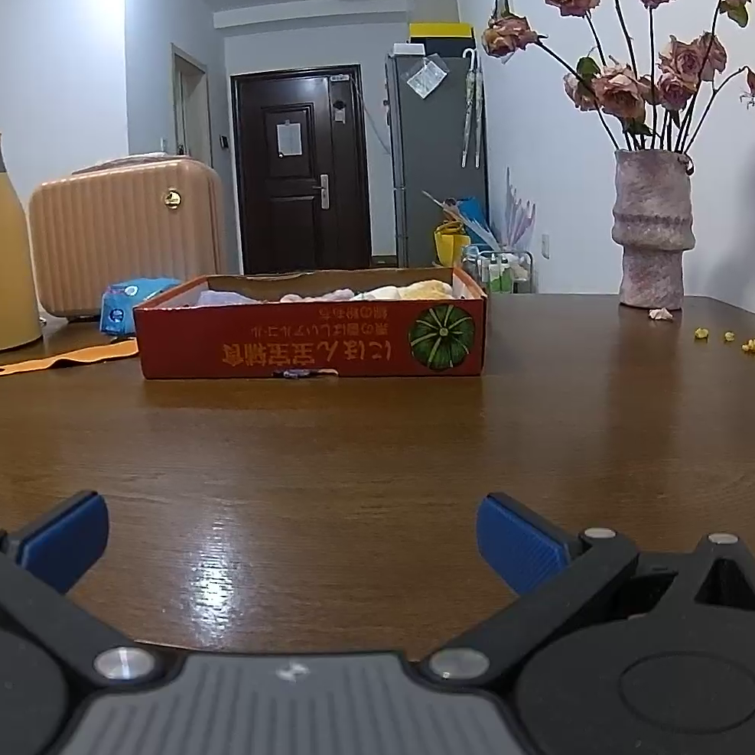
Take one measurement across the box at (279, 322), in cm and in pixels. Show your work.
Physical size ≈ 32.3 cm
Edges: (135, 324), (485, 321)
Size in the image = √((485 - 135)² + (324 - 321)²) = 350 px
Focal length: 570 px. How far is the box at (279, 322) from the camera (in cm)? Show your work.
Distance from the camera = focal length × physical size / size in the image = 570 × 32.3 / 350 = 52.6 cm
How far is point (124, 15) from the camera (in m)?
2.679
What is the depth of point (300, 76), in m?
4.639
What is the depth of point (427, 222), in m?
3.220
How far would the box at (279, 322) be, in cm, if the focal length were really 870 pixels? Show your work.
Distance from the camera = focal length × physical size / size in the image = 870 × 32.3 / 350 = 80.3 cm
